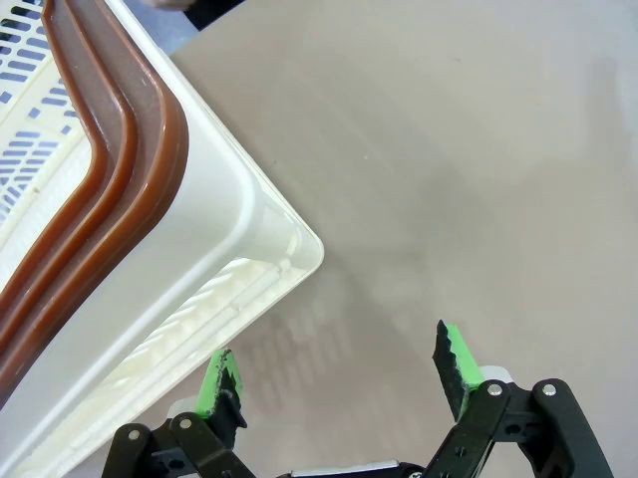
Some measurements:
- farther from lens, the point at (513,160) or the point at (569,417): The point at (513,160)
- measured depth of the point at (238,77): 27.8 cm
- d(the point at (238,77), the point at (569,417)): 30.9 cm
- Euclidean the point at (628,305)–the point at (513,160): 15.7 cm
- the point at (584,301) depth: 22.1 cm
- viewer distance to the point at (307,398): 24.3 cm
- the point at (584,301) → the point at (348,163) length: 21.1 cm
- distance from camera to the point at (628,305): 21.4 cm
